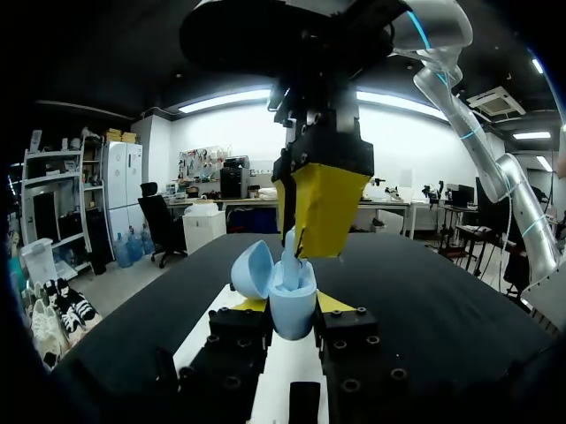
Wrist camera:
Tell me if the case seen at column 292, row 311 is nearer to the camera than 0.05 m. Return a boolean. false
I'm trying to figure out if the surface at column 236, row 128 or the surface at column 242, row 239 is closer to the camera. Which? Tell me briefly. The surface at column 242, row 239, I think.
What is the true 3D distance from the case seen at column 292, row 311 to the surface at column 242, row 239 (m)? Tell me briefly. Looks like 0.55 m.
Is it the case that the surface at column 256, row 177 is closer to the camera than the surface at column 251, row 281? Return a boolean. false
Please report the distance between the lens and the surface at column 312, row 375. In m, please. Tell me briefly. Somewhere near 0.13 m.
